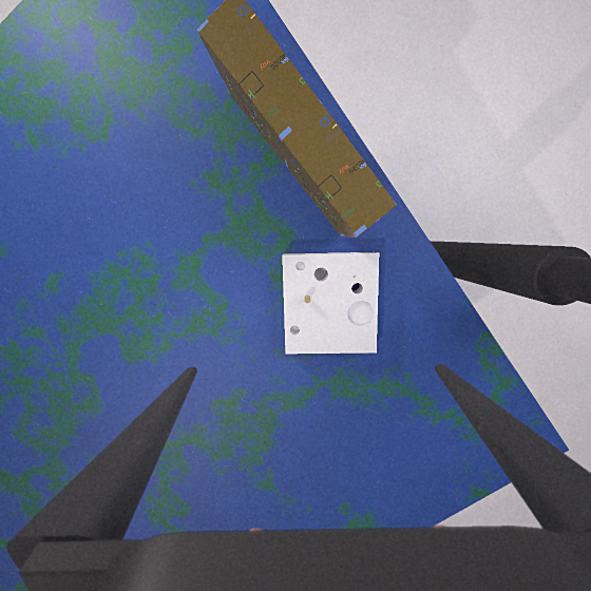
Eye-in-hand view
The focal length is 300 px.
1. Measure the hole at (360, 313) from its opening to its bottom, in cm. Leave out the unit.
0.5
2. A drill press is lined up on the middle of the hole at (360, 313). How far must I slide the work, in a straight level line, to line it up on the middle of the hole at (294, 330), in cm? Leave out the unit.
10.5
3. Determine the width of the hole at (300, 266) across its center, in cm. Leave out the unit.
1.4
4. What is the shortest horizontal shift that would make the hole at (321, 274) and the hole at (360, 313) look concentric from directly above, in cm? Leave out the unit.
8.6
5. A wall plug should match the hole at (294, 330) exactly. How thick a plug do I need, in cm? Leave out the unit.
1.5
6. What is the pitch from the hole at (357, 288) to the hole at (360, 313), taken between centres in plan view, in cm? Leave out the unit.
3.9
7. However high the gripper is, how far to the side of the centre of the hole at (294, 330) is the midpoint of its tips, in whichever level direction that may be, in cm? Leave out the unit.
9.1
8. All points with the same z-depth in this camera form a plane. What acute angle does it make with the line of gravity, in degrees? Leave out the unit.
79
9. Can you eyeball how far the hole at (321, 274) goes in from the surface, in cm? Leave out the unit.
2.0
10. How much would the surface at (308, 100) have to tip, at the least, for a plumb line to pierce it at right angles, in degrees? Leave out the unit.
0
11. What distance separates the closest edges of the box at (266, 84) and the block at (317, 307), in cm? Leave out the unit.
2.4
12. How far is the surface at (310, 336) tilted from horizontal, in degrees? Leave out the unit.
0
